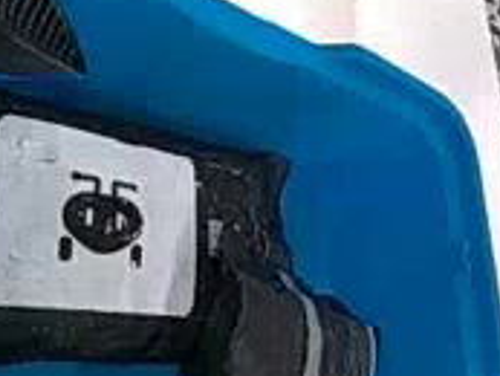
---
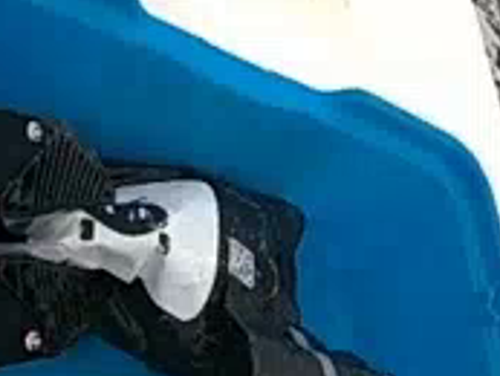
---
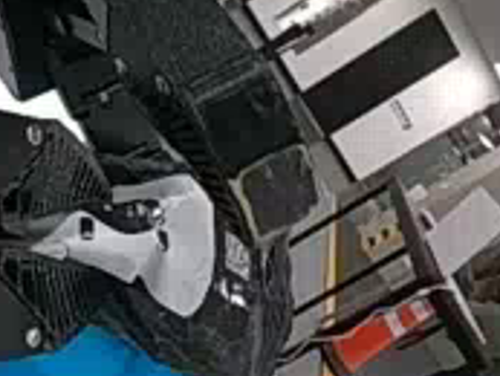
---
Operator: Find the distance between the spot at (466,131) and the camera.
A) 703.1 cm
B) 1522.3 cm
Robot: A
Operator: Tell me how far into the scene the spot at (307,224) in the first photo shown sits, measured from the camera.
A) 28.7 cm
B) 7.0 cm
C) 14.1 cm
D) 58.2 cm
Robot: A
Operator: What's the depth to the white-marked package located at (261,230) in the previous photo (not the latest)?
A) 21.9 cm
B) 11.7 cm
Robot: A
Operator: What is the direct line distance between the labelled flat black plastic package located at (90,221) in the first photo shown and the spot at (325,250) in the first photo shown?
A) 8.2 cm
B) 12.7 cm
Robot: B
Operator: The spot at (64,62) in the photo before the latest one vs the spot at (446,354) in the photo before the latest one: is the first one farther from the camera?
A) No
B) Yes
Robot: A
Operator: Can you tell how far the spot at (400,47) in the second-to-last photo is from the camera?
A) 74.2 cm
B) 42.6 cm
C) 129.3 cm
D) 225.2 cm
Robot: B
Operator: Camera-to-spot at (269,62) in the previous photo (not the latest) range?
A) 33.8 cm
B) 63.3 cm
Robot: A
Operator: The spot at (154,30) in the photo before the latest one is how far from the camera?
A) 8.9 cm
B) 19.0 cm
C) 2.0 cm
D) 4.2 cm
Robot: B
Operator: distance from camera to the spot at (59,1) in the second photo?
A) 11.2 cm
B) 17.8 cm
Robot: B
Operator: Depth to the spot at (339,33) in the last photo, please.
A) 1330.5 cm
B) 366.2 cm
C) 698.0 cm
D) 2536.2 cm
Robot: C
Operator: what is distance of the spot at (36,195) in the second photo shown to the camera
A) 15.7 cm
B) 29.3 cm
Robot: A
